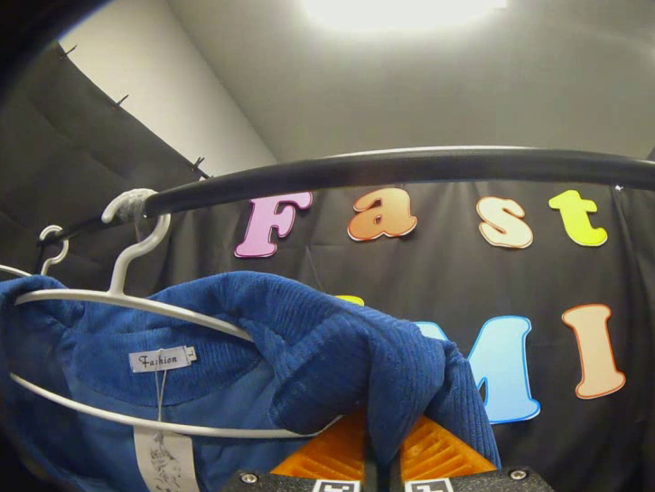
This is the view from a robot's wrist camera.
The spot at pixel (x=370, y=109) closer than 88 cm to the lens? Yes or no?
no
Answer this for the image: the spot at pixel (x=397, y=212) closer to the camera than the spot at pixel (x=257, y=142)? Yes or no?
yes
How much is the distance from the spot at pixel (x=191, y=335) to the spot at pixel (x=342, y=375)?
roughly 12.8 cm
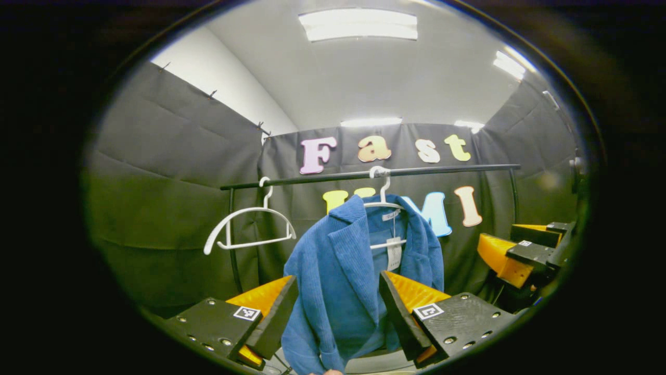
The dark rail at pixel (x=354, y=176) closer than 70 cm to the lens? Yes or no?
yes
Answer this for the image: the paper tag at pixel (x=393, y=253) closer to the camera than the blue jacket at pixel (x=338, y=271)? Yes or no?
no
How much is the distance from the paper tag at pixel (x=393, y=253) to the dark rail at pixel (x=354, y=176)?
roughly 23.3 cm
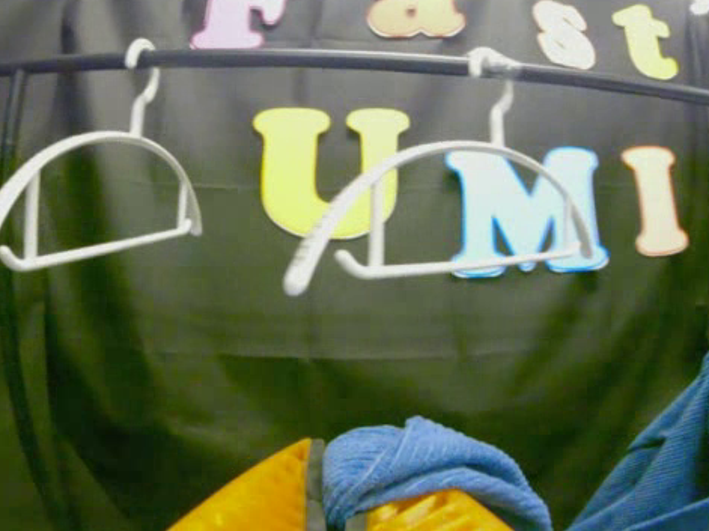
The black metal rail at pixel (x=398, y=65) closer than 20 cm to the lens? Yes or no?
no
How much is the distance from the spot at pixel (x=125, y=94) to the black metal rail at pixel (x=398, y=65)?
roughly 84.8 cm
